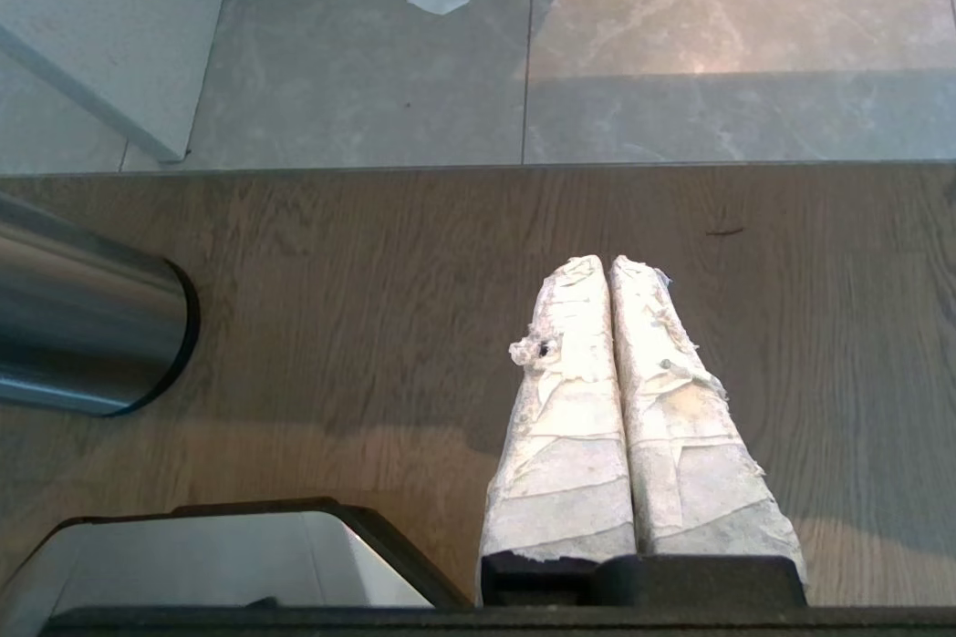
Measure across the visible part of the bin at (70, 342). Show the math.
True size ≈ 21.7 cm
Endpoints: (60, 408), (88, 230)
Size in pixels = √((88 - 60)² + (408 - 230)²) = 180 px
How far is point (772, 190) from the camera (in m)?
0.795
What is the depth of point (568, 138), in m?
0.846
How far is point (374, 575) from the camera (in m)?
0.461
